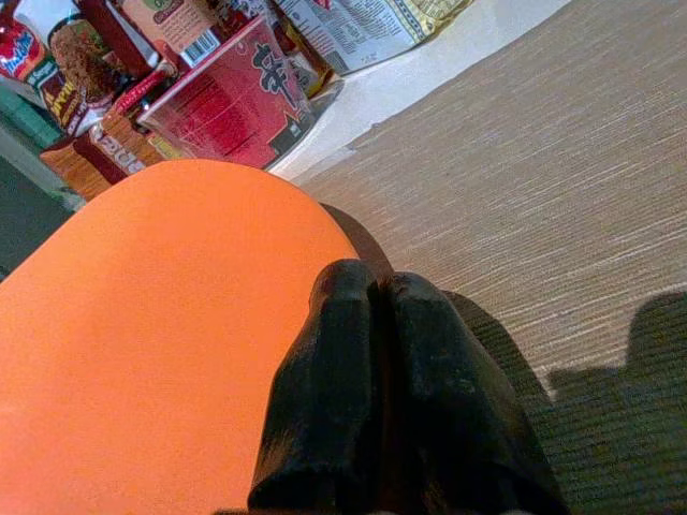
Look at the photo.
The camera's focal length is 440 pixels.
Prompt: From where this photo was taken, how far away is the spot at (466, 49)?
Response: 250 millimeters

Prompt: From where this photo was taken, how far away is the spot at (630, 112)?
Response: 122 millimeters

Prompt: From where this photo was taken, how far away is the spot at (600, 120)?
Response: 127 millimeters

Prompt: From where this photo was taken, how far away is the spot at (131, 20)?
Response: 322 millimeters

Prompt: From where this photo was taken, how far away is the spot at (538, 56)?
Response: 180 millimeters

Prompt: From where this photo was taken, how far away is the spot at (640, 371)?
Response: 80 millimeters

